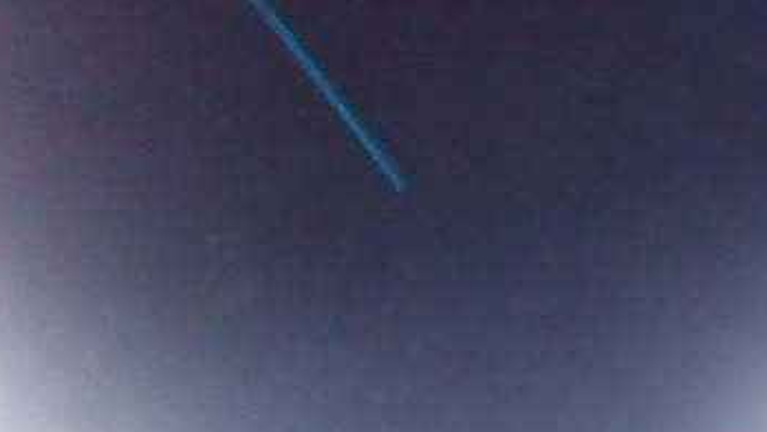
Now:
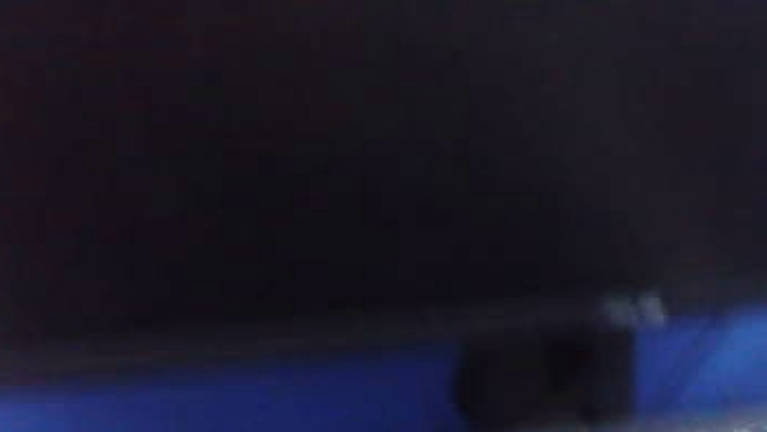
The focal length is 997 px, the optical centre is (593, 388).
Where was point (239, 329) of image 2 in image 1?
out of view
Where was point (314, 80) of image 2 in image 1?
out of view
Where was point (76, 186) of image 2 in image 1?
out of view
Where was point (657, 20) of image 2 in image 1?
out of view
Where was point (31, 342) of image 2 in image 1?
out of view
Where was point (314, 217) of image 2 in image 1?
out of view
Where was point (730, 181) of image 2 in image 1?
out of view
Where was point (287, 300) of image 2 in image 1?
out of view
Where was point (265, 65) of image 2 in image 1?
out of view
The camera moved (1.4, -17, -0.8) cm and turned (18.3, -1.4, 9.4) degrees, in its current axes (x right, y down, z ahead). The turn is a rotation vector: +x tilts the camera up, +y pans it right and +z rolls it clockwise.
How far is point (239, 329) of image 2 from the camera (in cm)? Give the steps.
In image 1: out of view, so can't triangulate
Depth by eye: about 32.9 cm
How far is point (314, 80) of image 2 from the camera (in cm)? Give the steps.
In image 1: out of view, so can't triangulate
Depth by eye: about 30.4 cm
